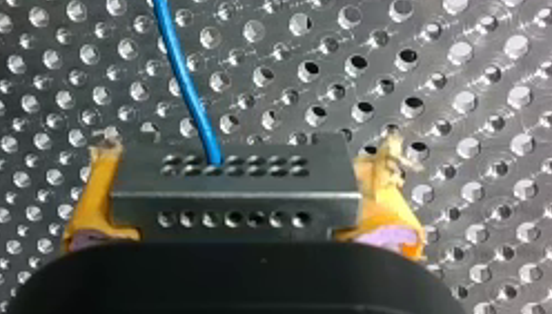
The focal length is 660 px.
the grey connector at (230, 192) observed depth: 11 centimeters
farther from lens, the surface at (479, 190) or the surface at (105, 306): the surface at (479, 190)
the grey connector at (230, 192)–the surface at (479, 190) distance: 20 centimeters
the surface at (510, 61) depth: 26 centimeters
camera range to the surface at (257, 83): 29 centimeters
